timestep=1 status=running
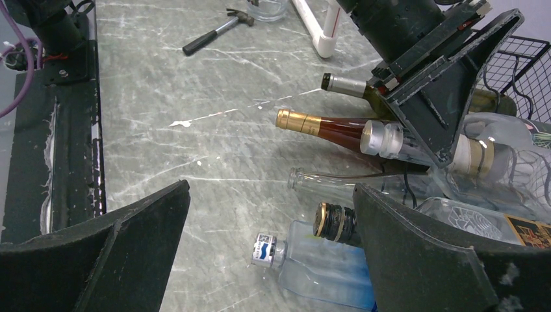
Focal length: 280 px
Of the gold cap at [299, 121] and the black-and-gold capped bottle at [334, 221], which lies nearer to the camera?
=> The nearer one is the black-and-gold capped bottle.
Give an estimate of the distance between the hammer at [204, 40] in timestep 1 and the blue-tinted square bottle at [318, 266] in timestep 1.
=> About 480 mm, straight-line.
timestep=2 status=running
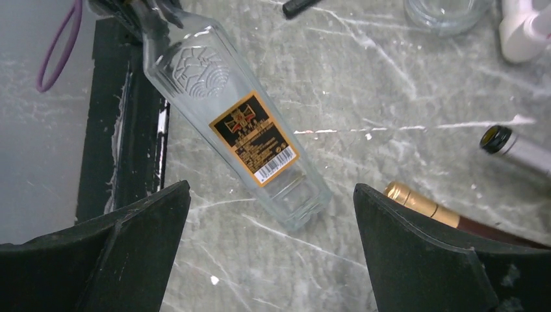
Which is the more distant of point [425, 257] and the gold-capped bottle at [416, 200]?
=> Farther: the gold-capped bottle at [416, 200]
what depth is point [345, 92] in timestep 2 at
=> Approximately 344 mm.
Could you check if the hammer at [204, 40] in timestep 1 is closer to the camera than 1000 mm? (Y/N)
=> Y
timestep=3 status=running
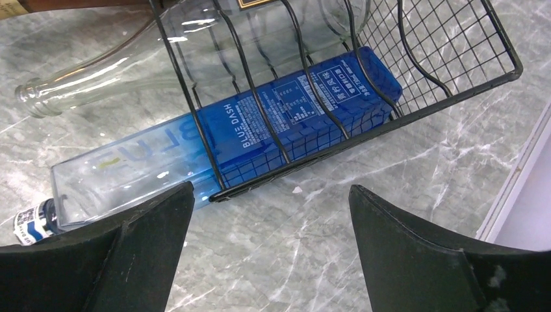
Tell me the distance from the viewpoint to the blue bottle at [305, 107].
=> 224 mm or so.
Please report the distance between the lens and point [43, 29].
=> Depth: 279 mm.
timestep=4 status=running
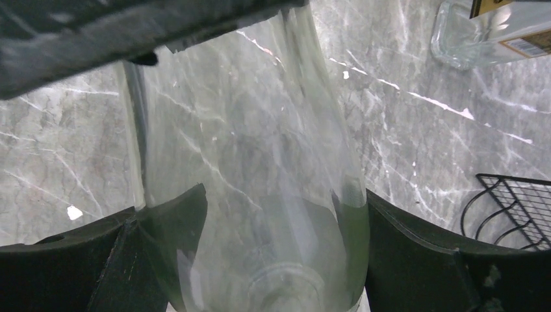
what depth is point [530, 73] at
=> About 348 mm from the camera.
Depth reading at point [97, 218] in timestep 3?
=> 188 mm or so.
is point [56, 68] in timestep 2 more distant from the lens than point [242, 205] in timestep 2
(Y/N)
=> Y
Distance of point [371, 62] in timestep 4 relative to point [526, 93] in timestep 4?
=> About 236 mm.
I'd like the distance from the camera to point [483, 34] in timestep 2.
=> 331 mm from the camera.
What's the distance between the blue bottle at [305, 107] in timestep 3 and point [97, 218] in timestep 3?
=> That's roughly 168 mm.
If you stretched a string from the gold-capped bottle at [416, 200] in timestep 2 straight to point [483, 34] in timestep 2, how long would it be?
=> roughly 234 mm
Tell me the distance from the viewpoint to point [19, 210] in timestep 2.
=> Roughly 381 mm.
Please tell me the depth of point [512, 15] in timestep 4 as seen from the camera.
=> I'd say 219 mm.
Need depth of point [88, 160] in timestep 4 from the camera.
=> About 198 mm from the camera.
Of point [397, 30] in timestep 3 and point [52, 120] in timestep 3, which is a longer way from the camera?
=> Point [397, 30] in timestep 3 is the farther one.
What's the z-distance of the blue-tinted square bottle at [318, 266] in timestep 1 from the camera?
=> The blue-tinted square bottle at [318, 266] in timestep 1 sits about 276 mm away.
